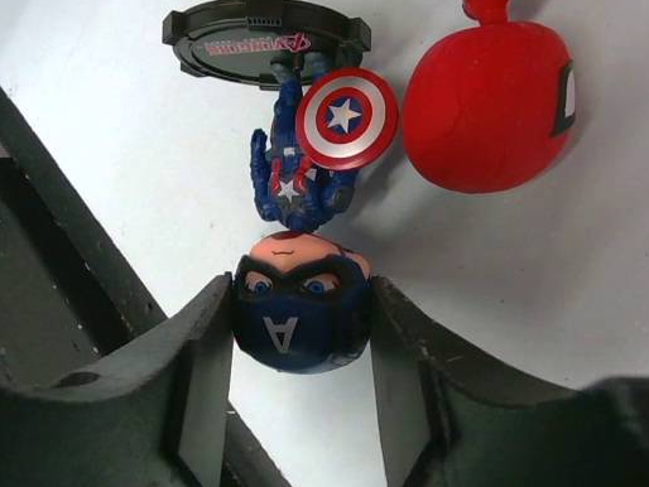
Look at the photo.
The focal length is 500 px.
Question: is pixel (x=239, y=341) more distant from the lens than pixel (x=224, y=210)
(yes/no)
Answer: No.

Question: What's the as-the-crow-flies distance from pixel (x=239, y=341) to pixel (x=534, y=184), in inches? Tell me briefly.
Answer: Straight-line distance, pixel (x=239, y=341) to pixel (x=534, y=184): 3.6 inches.

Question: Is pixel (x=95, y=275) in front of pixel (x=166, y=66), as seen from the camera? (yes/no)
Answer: No.

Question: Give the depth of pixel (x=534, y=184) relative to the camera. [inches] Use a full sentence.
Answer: The distance between the camera and pixel (x=534, y=184) comes out to 5.4 inches.

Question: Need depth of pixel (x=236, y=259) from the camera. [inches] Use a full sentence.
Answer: Along the camera's viewing axis, pixel (x=236, y=259) is 7.2 inches out.

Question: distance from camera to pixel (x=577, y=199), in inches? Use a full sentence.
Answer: The camera sees pixel (x=577, y=199) at a depth of 5.3 inches.

